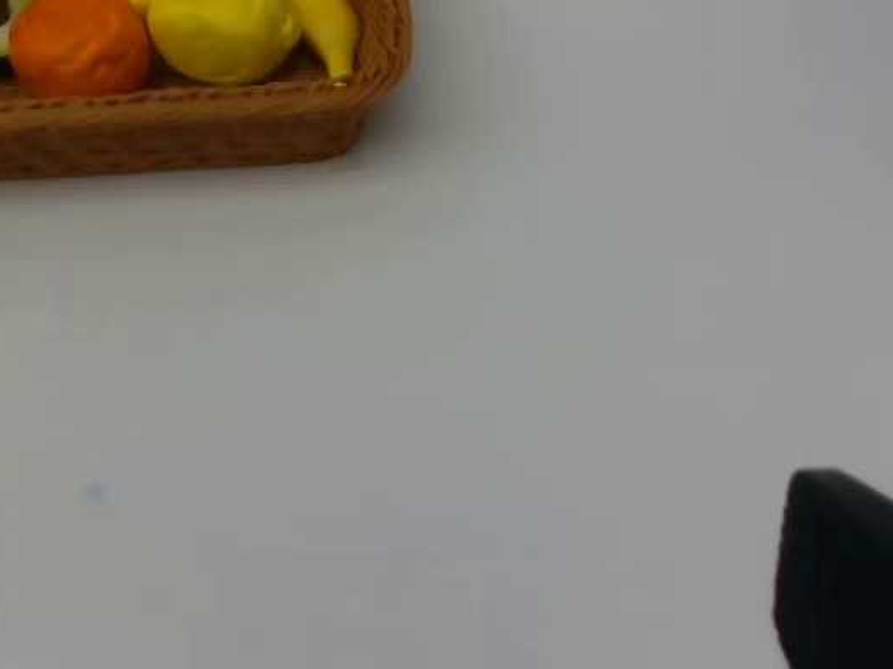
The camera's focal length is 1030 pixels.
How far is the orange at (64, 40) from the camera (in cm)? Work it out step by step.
Actual span ≈ 7.3 cm
Edge pixels: (9, 43), (149, 37)
Span in pixels = sqrt((149 - 9)^2 + (43 - 37)^2) = 140 px
Depth = focal length * actual span / span in pixels = 1030 * 7.3 / 140 = 53.7 cm
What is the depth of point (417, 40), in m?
0.625
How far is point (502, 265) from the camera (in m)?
0.495
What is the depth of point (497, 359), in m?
0.457
